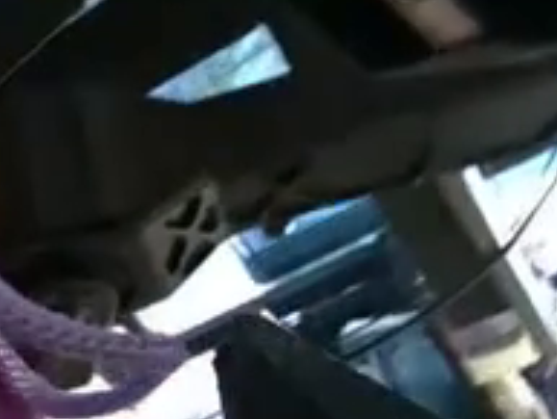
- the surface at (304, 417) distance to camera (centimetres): 8.4
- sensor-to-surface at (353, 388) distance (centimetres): 8.8
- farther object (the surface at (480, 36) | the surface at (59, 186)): surface at (59, 186)
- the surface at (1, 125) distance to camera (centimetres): 29.5
